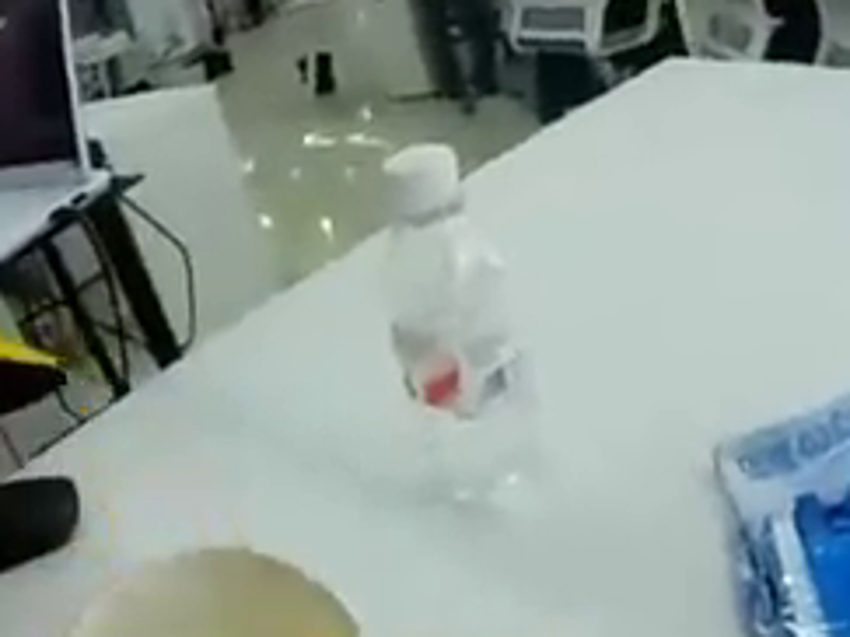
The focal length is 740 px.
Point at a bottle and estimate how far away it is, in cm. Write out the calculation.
Position in the image: (456, 348)
Opposite edges: (394, 335), (510, 308)
Size in the image = √((510 - 394)² + (335 - 308)²) = 119 px
Actual size ≈ 5.2 cm
Distance = focal length · actual size / size in the image = 740 · 5.2 / 119 = 32.3 cm
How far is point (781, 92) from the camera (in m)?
0.787
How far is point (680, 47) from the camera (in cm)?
285.5
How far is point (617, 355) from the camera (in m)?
0.443
